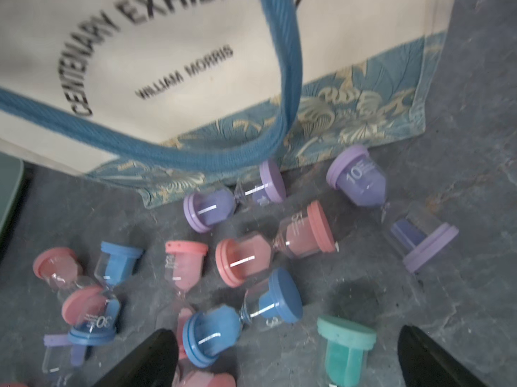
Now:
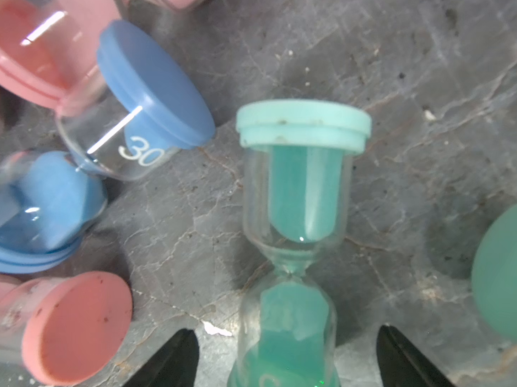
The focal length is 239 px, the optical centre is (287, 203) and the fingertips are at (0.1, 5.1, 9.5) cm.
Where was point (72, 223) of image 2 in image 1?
[227, 344]
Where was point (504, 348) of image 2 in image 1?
out of view
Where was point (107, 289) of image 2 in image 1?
[229, 386]
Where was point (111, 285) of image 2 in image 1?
[231, 384]
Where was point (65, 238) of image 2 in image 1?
[219, 351]
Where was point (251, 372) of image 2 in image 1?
out of view
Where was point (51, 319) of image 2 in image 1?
out of view
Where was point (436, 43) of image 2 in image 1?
[414, 294]
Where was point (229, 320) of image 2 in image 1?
out of view
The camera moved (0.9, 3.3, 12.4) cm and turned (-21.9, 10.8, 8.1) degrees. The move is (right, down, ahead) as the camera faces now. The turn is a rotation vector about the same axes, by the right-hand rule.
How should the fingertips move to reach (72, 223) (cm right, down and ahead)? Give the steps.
In image 1: (227, 344)
Lens distortion: small
Corrected for the turn = (227, 344) rotated by (21.9, -10.8, -8.1) degrees = (201, 253)
Shift in x = 201 - 72 = 129 px
Pixels from centre = 201 - 287 = -86 px
Depth = (focal length * move right - pixels from centre * move ahead) / shift = (239 * 0.9 - (-86) * 12.4) / 129 = (215.1 - (-1066.4)) / 129 = 1281.5 / 129 = 9.9 cm
Right of the camera = (x - centre x) * depth / focal length = (72 - 287) * 9.9 / 239 = -8.9 cm
Down from the camera = (y - centre y) * depth / focal length = (223 - 203) * 9.9 / 239 = 0.8 cm
Offset = (right, down, depth) - fingertips = (-8.9, 0.8, 9.9) - (0.1, 5.1, 9.5) = (-9.0, -4.3, 0.4) cm
Between the fingers? no
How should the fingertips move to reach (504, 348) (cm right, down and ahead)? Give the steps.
In image 1: out of view, so can't triangulate
Depth ≈ 9.7 cm
Right of the camera ≈ 8.9 cm
Down from the camera ≈ 5.5 cm
Offset = (right, down, depth) - fingertips = (8.9, 5.5, 9.7) - (0.1, 5.1, 9.5) = (8.8, 0.4, 0.2) cm
Between the fingers? no
